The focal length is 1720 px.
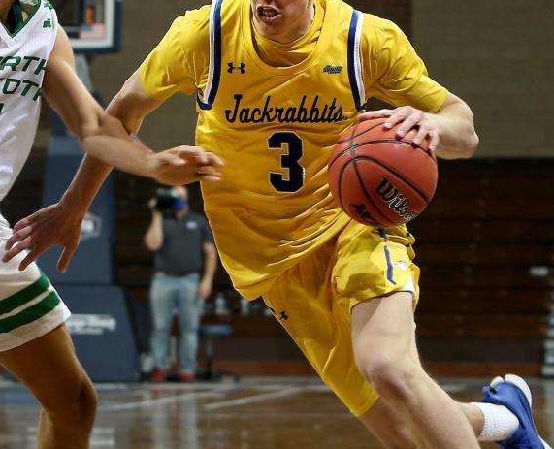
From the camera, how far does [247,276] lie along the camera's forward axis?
5032 mm

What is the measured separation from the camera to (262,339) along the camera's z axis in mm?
20433

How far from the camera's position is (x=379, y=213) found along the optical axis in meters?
4.59

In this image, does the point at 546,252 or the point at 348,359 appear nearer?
the point at 348,359

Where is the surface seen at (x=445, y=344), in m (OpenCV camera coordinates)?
(1.96, 1.40, 20.24)

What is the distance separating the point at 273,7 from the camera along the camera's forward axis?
15.7 ft

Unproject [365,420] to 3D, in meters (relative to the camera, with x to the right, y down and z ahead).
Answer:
(0.26, 0.58, 5.16)

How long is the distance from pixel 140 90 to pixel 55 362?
0.82m

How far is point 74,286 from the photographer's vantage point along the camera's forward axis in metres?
15.5

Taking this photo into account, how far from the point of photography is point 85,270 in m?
15.5

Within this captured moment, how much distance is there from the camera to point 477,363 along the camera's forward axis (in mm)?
20149

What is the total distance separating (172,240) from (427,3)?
8.09 m

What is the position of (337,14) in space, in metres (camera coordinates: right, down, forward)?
(0.17, -0.61, 4.99)

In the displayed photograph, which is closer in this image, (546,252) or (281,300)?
(281,300)

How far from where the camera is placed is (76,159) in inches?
595

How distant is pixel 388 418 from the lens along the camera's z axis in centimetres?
505

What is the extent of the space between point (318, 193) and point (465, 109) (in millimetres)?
486

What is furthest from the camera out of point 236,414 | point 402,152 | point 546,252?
point 546,252

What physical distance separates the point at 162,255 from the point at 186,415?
408cm

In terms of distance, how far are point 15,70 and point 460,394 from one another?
35.6ft

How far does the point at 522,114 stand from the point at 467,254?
2630 millimetres

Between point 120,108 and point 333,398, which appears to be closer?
point 120,108

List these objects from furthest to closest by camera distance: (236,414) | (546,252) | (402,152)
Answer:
(546,252) → (236,414) → (402,152)
